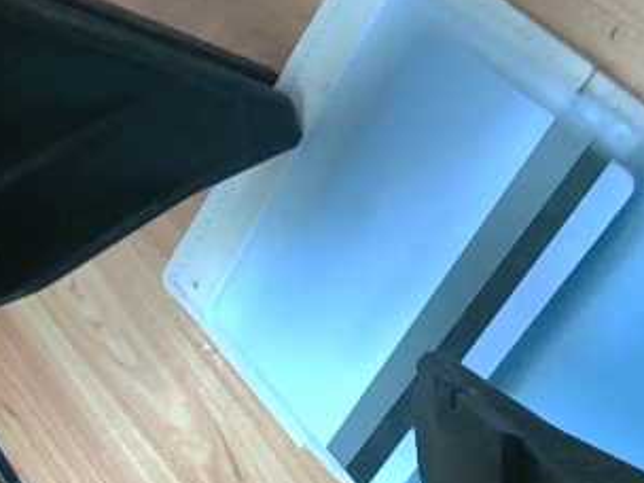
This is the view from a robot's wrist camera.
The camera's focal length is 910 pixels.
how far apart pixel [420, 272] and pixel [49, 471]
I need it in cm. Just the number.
16.6
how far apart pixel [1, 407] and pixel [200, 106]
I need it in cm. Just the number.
17.1
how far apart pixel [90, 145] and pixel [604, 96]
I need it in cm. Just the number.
9.8
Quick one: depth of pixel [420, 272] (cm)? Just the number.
19.5
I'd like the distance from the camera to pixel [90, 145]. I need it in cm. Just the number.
18.1
